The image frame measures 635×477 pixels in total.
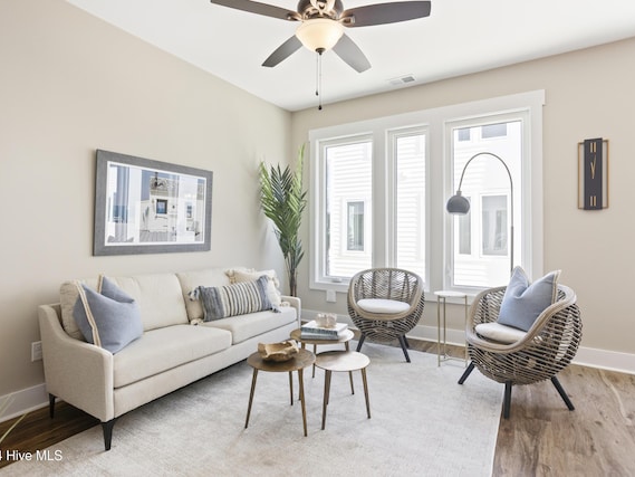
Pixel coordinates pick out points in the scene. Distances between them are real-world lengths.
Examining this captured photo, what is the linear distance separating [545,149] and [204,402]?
12.2 ft

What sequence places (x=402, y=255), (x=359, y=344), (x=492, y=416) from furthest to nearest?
(x=402, y=255) → (x=359, y=344) → (x=492, y=416)

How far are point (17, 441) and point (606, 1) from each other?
491 centimetres

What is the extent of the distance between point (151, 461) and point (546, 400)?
265cm

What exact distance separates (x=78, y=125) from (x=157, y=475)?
2513 millimetres

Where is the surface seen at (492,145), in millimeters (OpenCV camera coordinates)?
(1850, -978, 3979)

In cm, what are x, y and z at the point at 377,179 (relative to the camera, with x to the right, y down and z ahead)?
(74, -72, 461)

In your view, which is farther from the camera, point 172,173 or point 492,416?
point 172,173

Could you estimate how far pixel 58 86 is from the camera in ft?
9.17

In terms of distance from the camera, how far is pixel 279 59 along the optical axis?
9.06 ft

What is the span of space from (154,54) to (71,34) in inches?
28.2

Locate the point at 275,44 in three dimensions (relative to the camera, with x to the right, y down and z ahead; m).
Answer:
(-0.38, -1.74, 3.39)

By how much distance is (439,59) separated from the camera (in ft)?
12.1

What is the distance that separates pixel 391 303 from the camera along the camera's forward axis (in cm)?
378

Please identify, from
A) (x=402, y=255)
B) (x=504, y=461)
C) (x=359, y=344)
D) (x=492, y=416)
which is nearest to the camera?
(x=504, y=461)

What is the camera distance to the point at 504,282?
3883 millimetres

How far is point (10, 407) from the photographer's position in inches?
100

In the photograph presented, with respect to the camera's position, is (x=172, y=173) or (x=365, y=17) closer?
(x=365, y=17)

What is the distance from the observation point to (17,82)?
258 centimetres

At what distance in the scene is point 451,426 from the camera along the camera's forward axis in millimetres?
2395

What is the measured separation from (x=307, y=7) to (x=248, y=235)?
9.25ft

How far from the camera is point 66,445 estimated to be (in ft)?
7.22
